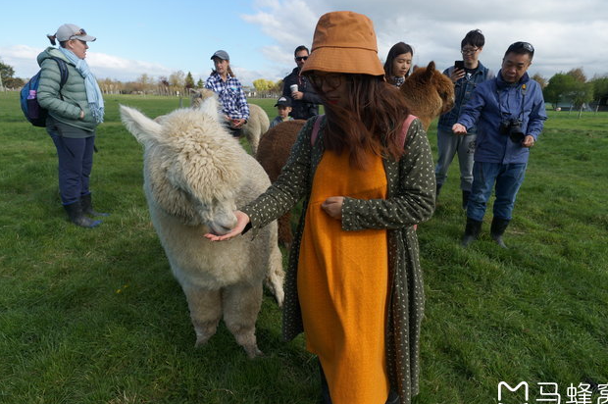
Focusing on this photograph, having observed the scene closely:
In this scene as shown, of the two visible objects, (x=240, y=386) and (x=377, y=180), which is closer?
(x=377, y=180)

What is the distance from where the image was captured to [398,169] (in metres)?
1.53

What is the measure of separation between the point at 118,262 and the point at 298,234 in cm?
298

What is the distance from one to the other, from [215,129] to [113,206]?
4.65 meters

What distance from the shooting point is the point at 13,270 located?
12.1 feet

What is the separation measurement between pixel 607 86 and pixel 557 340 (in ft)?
201

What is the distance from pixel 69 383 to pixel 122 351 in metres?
0.36

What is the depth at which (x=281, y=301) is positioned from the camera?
10.5 ft

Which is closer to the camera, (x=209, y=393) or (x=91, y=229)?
(x=209, y=393)

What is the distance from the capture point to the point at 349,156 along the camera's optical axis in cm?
149

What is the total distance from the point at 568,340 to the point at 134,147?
1148 cm

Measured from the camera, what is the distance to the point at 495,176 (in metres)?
3.98

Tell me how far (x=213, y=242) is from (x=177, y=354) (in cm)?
107

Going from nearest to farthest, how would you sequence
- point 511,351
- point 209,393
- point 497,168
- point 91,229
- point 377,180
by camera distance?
point 377,180 < point 209,393 < point 511,351 < point 497,168 < point 91,229

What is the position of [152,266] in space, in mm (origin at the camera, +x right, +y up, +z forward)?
(-1686, -714, 3738)

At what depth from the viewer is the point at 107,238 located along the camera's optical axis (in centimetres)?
443

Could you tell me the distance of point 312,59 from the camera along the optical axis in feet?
4.64

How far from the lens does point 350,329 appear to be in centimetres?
154

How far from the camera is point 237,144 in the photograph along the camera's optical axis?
1.91 m

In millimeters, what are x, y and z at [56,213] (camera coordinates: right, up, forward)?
(-3784, -172, 5113)

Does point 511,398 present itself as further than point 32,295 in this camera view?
No

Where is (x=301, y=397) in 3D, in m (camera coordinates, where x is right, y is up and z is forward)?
(-0.02, -1.26, 2.18)

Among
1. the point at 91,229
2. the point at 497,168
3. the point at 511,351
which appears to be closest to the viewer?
the point at 511,351
